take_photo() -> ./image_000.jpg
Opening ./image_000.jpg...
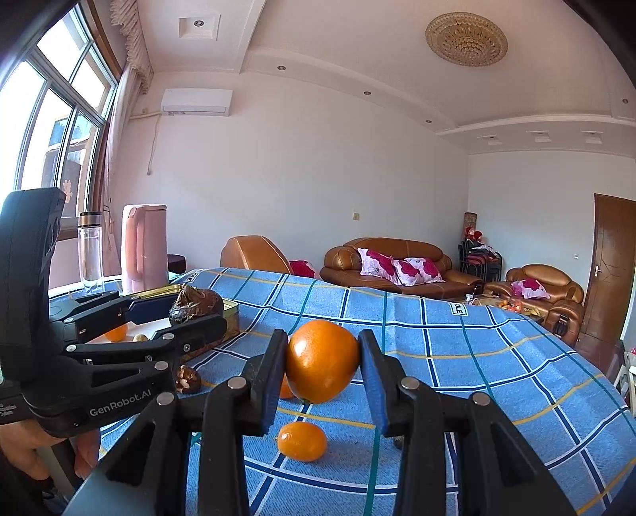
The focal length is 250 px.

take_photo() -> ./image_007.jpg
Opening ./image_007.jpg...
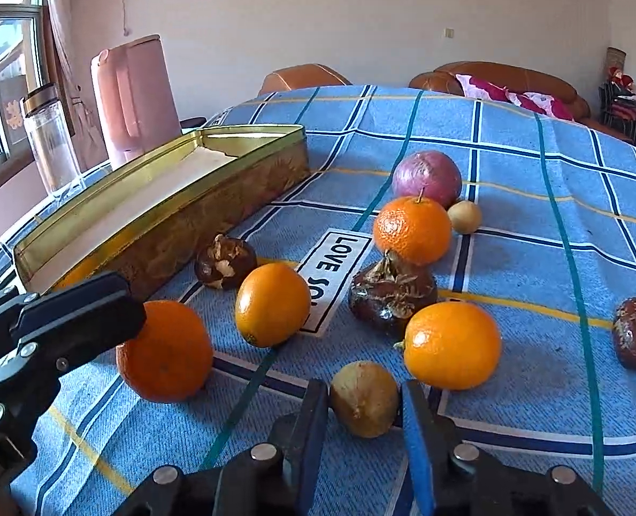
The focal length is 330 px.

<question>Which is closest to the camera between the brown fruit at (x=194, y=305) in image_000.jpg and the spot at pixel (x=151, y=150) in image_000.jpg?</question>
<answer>the brown fruit at (x=194, y=305) in image_000.jpg</answer>
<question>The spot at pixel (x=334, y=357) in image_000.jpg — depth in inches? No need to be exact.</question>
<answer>about 4 inches</answer>
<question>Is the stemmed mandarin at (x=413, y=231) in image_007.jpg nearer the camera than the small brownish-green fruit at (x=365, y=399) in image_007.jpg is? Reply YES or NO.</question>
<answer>NO</answer>
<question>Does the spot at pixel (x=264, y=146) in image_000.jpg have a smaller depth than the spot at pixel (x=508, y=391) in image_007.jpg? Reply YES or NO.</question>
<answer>NO</answer>
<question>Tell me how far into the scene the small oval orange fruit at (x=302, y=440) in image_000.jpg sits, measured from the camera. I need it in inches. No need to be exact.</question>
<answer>about 6 inches</answer>
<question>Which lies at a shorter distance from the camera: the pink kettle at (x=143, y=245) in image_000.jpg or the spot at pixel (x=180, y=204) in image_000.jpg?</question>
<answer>the pink kettle at (x=143, y=245) in image_000.jpg</answer>
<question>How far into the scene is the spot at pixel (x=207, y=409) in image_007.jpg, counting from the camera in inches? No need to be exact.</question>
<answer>about 5 inches</answer>
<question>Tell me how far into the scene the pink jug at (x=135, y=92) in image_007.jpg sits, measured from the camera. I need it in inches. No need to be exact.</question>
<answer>about 15 inches</answer>
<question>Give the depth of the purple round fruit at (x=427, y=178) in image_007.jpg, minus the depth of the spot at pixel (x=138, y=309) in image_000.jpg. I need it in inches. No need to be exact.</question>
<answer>3 inches</answer>
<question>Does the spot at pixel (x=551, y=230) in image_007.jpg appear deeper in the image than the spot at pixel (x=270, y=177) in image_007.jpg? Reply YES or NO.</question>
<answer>NO</answer>
